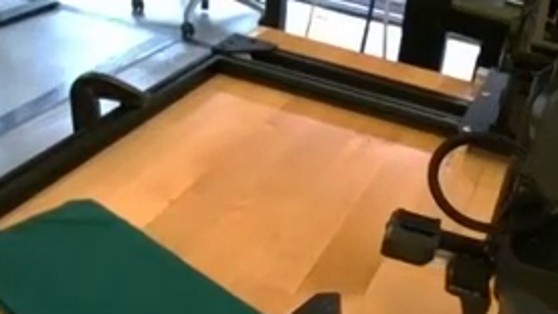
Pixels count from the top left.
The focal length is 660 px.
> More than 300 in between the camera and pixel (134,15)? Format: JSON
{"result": false}
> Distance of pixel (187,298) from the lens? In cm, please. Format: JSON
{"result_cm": 47.4}
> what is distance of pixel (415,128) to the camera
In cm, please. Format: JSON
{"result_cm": 74.7}
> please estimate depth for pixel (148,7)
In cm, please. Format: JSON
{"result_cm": 348.7}
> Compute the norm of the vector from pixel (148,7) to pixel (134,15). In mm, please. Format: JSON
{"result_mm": 136}
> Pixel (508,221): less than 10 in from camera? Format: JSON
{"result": false}
